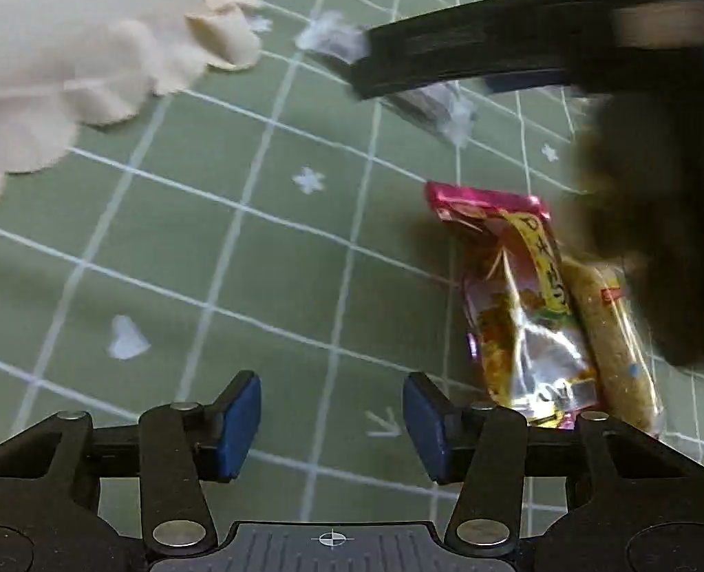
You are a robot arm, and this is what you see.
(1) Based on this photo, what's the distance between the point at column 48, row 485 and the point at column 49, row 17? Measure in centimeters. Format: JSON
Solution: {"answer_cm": 19}
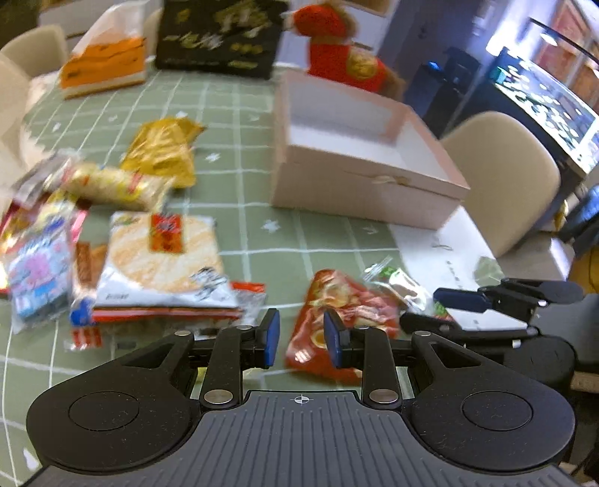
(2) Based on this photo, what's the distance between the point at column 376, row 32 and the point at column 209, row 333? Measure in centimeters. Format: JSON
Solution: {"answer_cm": 143}
